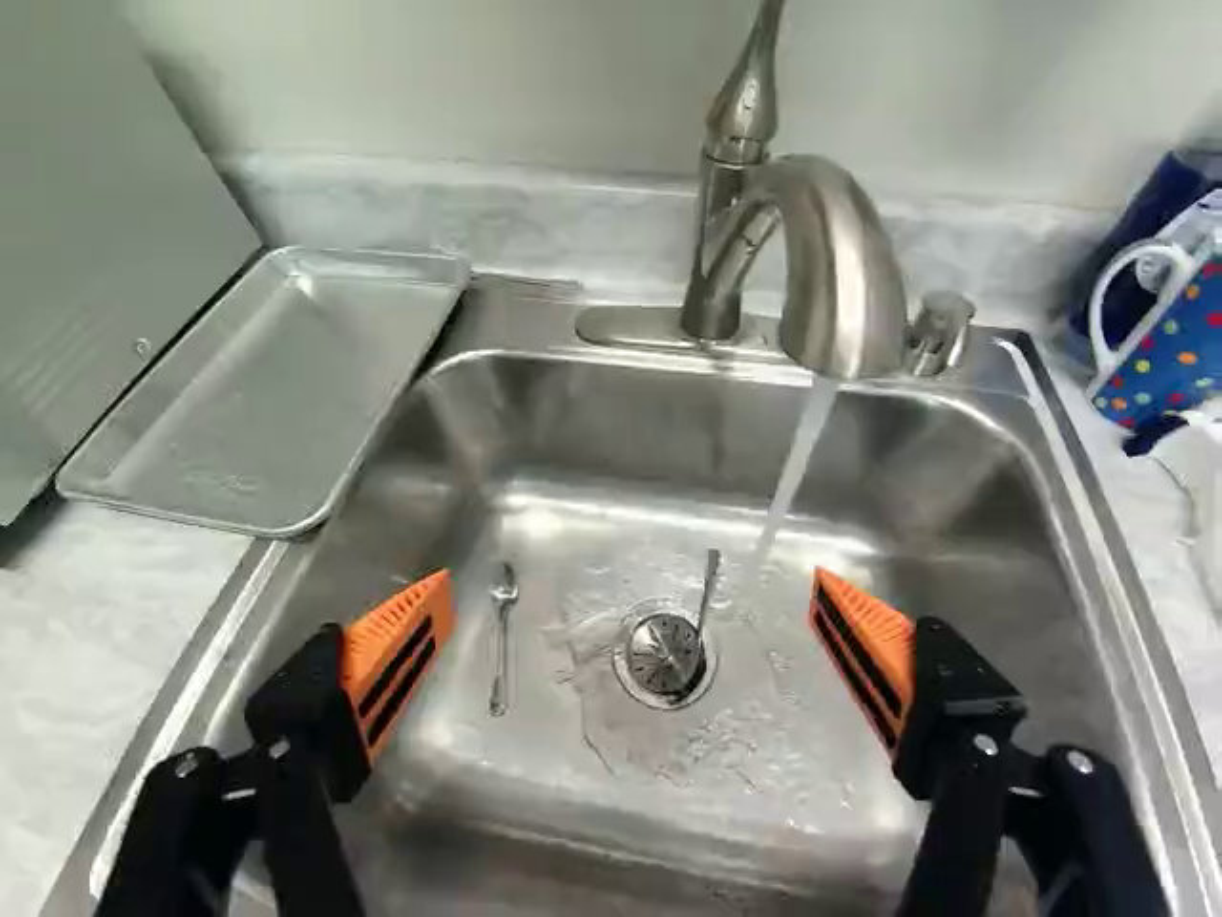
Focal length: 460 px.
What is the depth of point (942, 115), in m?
0.361
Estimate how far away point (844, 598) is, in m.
0.156
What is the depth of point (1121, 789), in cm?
9.3
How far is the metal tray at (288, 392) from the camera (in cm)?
41.2
